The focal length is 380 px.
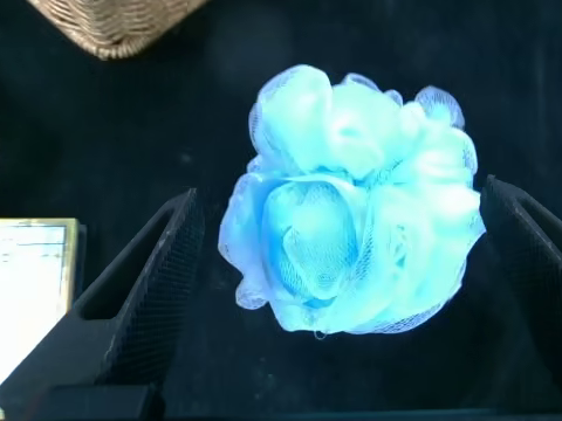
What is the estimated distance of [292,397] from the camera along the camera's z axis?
0.735 feet

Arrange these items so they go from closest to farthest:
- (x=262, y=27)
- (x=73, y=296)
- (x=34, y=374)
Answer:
(x=34, y=374) < (x=73, y=296) < (x=262, y=27)

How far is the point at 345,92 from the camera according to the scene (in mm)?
178

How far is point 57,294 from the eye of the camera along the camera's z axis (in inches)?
7.81

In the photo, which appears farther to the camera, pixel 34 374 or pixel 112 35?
pixel 112 35

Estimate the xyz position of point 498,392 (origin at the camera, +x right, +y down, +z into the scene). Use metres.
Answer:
(0.150, 0.126, 0.248)

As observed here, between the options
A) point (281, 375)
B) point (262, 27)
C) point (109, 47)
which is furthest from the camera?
point (262, 27)

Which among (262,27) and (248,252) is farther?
(262,27)

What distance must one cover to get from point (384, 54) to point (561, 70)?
183 millimetres

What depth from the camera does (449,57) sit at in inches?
12.26

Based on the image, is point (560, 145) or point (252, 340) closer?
point (252, 340)

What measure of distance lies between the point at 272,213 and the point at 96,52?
171 millimetres

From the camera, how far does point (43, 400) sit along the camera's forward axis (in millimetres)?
64

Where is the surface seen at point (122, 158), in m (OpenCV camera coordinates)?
(-0.096, -0.032, 0.240)

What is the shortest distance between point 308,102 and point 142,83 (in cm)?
13.7

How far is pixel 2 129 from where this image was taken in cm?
23.1

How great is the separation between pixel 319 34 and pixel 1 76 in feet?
0.69

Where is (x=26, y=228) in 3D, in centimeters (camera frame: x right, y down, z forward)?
(-13.0, 0.9, 20.3)

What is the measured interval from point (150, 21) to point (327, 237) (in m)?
0.20

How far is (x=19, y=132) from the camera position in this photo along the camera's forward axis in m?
0.23

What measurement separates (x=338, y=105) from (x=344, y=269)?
0.07 metres

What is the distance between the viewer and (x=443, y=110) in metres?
0.18

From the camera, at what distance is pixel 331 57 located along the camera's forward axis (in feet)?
0.95
